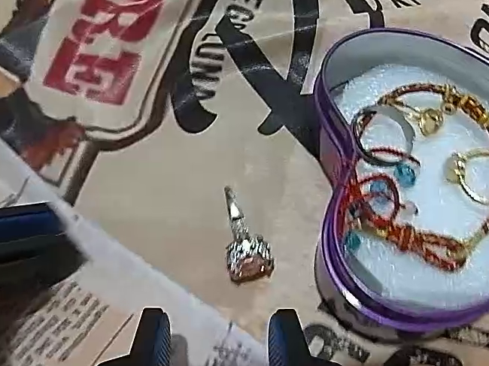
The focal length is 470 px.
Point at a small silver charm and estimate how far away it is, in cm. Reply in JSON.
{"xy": [250, 258], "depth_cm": 15.3}
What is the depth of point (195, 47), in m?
0.19
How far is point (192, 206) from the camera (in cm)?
16.7
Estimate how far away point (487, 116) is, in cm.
13.7
